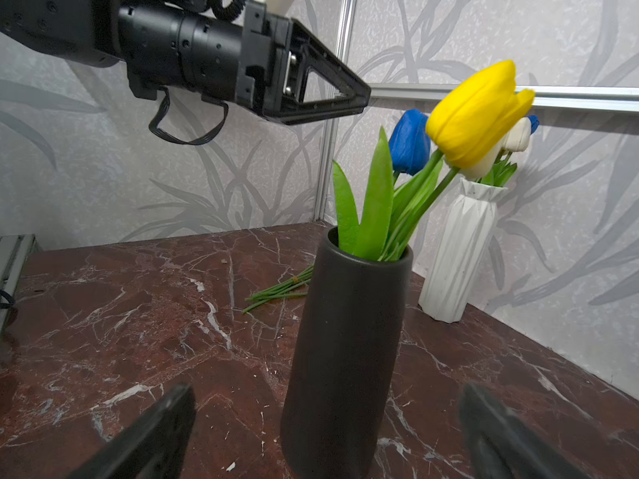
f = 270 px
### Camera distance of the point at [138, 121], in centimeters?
60.4 centimeters.

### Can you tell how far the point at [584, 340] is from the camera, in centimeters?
46.9 centimeters.

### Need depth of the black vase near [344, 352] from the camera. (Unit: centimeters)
19.5 centimeters.

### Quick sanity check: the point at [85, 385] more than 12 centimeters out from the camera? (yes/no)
Yes.

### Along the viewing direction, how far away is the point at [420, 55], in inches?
25.7 inches.

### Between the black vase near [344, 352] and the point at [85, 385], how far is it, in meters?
0.302 meters.

